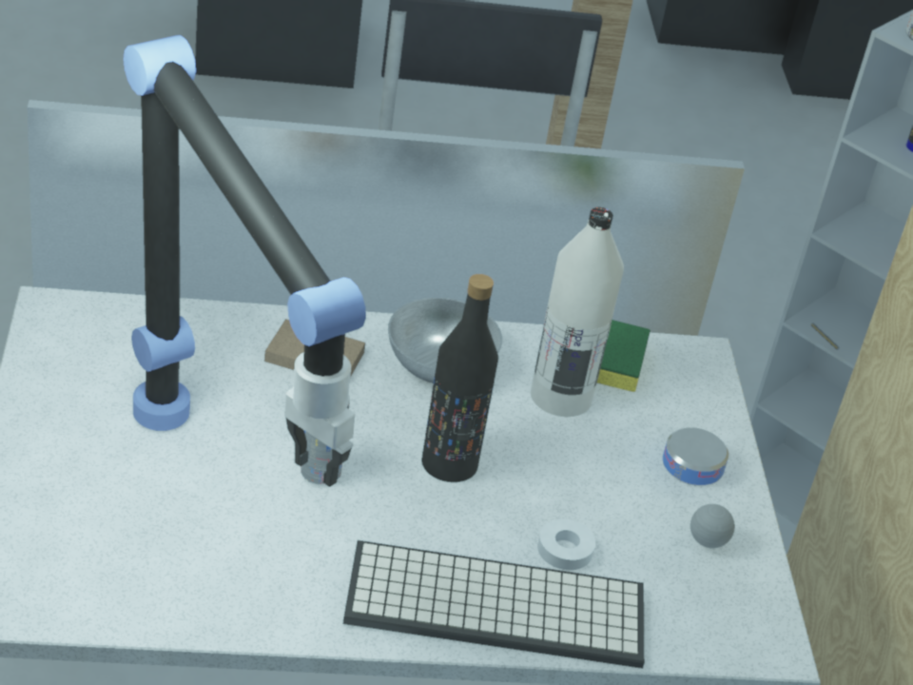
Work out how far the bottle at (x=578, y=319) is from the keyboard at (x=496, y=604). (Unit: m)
Around 0.41 m.
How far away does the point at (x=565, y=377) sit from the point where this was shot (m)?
Close to 2.31 m.
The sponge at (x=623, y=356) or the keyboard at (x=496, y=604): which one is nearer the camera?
The keyboard is closer.
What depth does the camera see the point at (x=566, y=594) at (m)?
Estimated at 2.07 m.
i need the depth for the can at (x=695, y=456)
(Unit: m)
2.27 m or so.
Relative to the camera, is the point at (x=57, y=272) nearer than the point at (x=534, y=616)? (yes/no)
No
